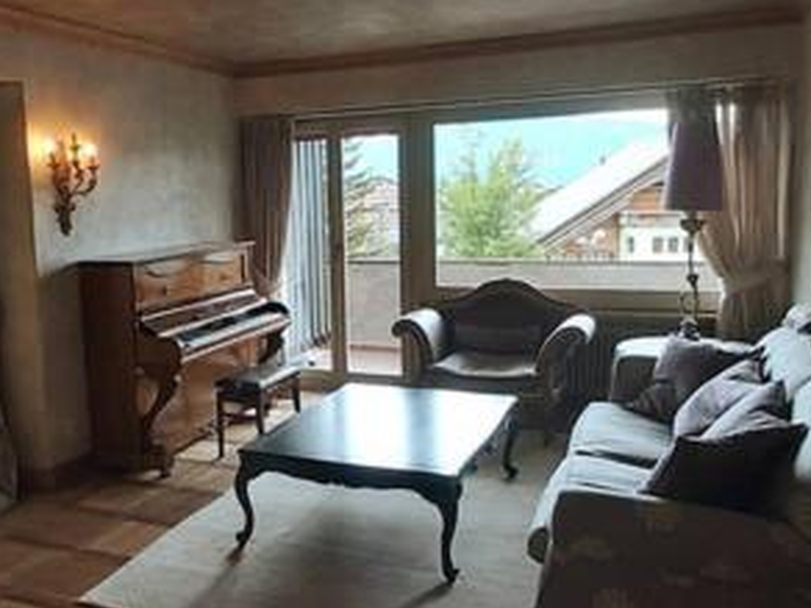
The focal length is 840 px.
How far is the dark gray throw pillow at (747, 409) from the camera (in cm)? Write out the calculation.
Edges: (701, 435), (786, 411)
Physical span ≈ 30.8 cm
Apparent span = sqrt((786 - 701)^2 + (435 - 411)^2) = 88 px
Distance = focal length * physical span / apparent span = 840 * 30.8 / 88 = 294.0 cm
